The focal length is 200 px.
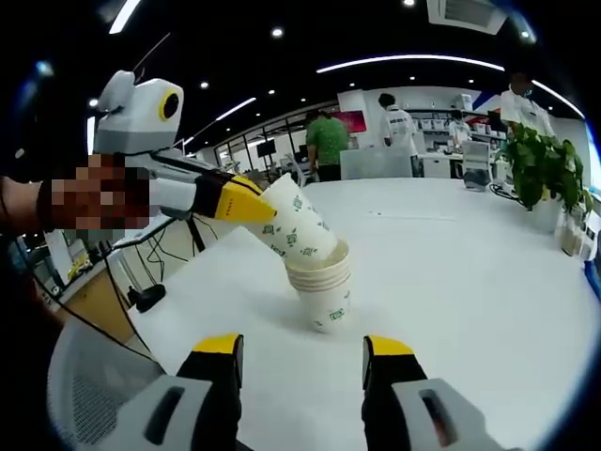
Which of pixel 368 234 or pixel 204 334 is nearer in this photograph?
pixel 204 334

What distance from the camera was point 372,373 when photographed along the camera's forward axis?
69 mm

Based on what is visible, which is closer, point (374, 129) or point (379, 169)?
point (379, 169)

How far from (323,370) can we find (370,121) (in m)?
4.452

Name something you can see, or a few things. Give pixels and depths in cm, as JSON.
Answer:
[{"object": "white table", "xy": [451, 282], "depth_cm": 24.5}]

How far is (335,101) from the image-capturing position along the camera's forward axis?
3.689 m

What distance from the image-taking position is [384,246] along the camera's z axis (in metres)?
0.392

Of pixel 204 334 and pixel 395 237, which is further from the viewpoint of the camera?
pixel 395 237

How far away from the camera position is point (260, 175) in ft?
15.050

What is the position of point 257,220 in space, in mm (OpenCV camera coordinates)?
(-36, -16, 155)

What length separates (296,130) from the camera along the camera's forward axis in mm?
4231

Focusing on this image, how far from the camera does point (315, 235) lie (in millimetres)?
187

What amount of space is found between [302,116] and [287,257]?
4856 millimetres

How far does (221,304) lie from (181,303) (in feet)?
0.372

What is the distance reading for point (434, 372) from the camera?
5.44 inches

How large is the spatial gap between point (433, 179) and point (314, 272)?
977 mm

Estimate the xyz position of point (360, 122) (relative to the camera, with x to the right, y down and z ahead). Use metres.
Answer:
(0.822, -1.667, 2.356)

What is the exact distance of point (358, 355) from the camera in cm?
19.3
